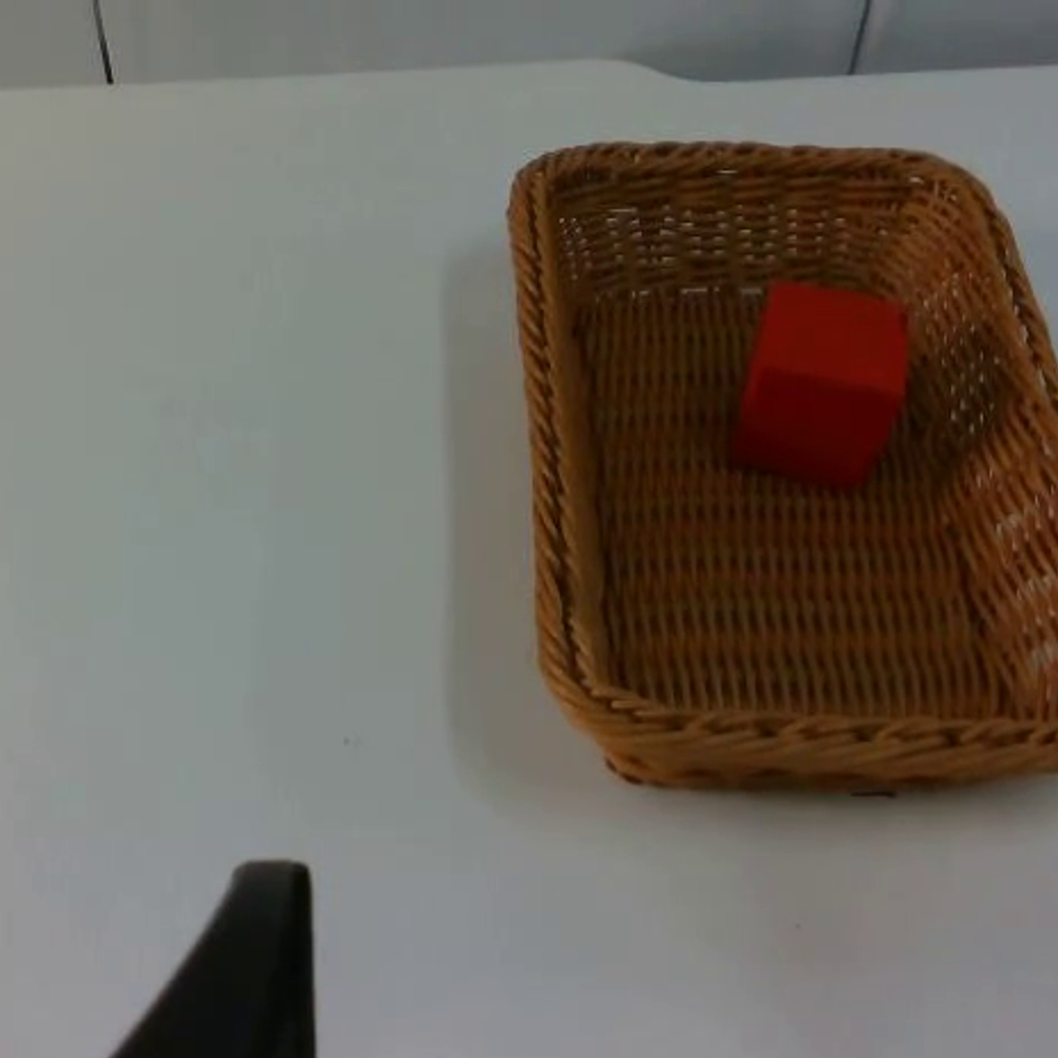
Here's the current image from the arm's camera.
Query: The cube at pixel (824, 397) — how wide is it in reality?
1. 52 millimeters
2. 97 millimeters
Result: 1.
